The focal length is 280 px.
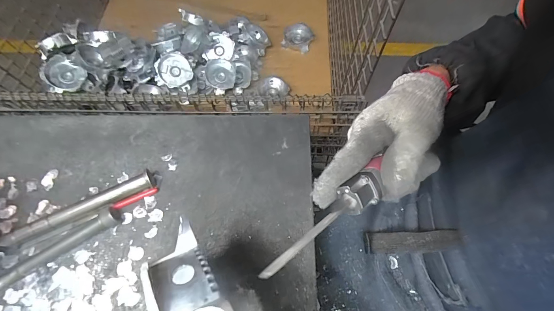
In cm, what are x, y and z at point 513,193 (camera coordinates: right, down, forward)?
(18.1, 2.9, 21.4)

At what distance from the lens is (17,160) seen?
1.298ft

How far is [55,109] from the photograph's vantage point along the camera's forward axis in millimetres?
827

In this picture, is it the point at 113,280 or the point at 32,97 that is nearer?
the point at 113,280

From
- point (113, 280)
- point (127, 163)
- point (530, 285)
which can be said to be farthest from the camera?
point (127, 163)

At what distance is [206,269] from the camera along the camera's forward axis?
19.5 cm

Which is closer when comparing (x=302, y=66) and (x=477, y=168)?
(x=477, y=168)

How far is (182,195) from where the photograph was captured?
1.208ft

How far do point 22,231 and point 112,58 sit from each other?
0.907 metres

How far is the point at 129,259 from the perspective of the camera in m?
0.338

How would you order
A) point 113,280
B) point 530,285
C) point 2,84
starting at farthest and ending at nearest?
point 2,84, point 113,280, point 530,285

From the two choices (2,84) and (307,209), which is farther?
(2,84)

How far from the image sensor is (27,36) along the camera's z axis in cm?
106.9

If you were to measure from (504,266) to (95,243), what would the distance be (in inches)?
16.93

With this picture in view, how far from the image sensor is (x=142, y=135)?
40.5cm

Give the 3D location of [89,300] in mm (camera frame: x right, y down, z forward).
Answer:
(-216, 167, 321)

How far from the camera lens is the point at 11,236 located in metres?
0.336

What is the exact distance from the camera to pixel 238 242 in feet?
1.118

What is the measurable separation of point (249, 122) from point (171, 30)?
39.85 inches

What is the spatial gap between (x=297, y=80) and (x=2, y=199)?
1073 mm

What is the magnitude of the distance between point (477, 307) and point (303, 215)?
201mm

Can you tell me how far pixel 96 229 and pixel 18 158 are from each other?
0.181m

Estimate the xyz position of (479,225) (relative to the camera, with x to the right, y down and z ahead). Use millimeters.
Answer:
(186, 64, 257)
